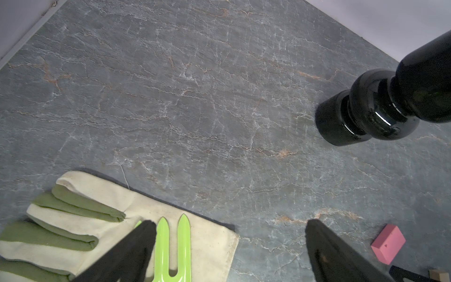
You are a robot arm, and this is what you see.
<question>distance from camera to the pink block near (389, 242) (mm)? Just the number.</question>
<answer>272</answer>
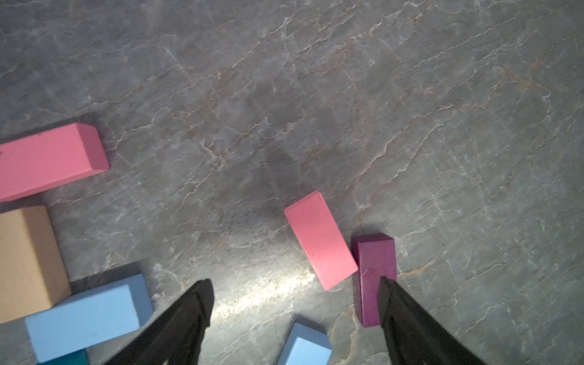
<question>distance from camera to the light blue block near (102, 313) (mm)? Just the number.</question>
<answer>129</answer>
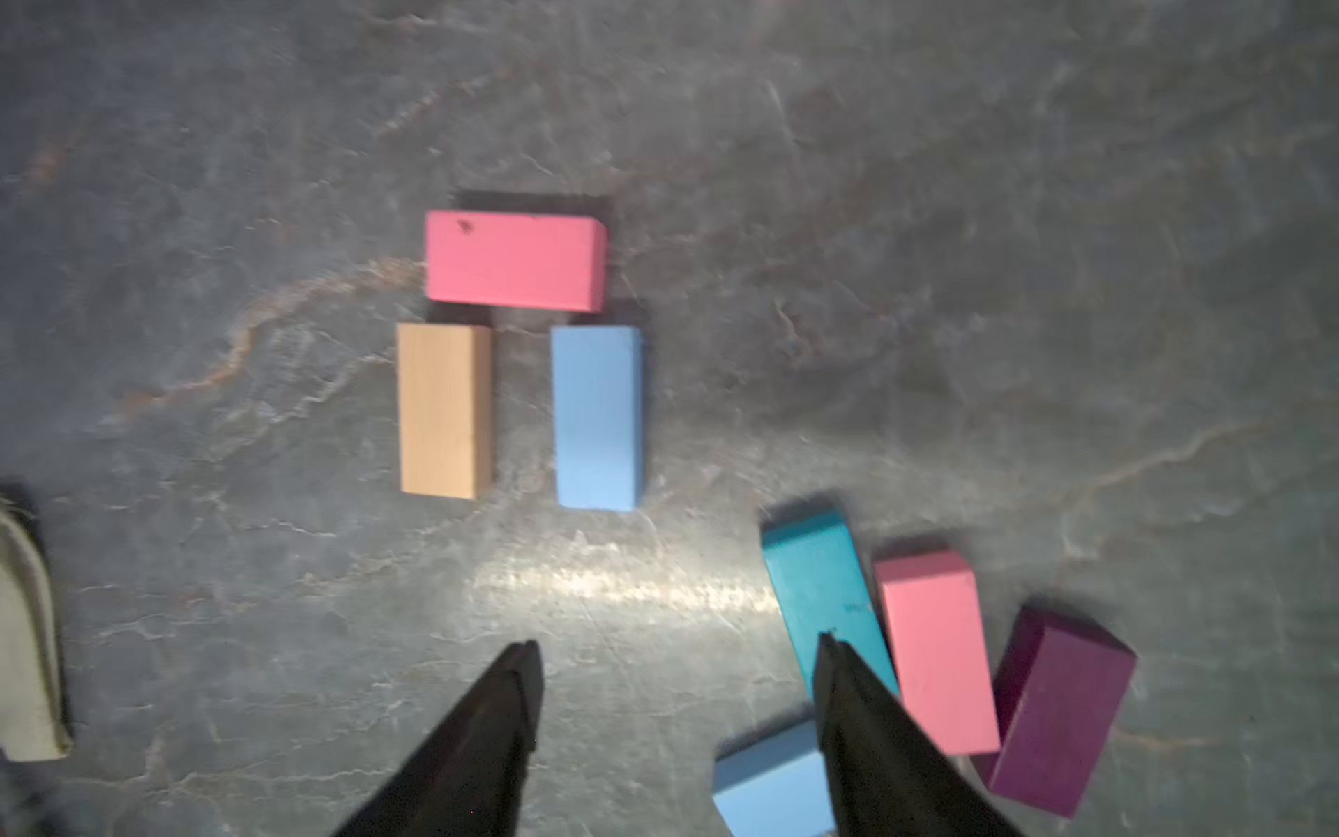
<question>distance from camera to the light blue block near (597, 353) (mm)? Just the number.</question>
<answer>162</answer>
